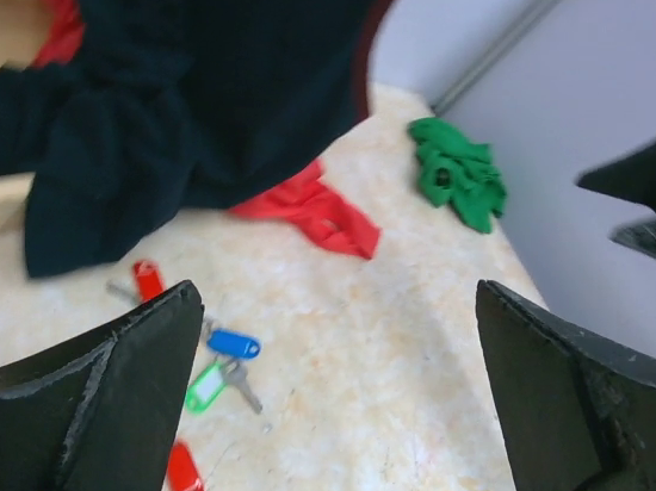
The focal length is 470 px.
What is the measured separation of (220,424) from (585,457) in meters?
0.345

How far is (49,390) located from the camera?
0.240 ft

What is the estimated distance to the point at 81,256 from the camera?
1.161ft

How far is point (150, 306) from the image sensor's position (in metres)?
0.122

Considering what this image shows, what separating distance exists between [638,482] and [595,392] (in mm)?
14

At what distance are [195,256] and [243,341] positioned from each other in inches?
3.85

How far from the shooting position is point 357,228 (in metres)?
0.577

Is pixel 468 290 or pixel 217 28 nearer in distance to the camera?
pixel 217 28

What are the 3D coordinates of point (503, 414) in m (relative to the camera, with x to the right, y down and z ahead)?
(0.047, 0.045, 0.124)

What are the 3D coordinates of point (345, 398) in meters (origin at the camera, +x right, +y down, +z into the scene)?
(0.017, 0.151, 0.464)

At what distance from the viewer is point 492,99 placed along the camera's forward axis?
0.944m

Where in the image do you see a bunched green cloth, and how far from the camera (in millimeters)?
(459,173), 797 millimeters

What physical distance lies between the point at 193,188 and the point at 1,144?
0.154 metres

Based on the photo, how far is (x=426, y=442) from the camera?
1.614ft

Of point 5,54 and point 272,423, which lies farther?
point 5,54

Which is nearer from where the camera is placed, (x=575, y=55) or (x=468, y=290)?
(x=468, y=290)

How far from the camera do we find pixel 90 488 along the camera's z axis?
3.35 inches

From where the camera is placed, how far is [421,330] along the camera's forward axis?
1.908 feet
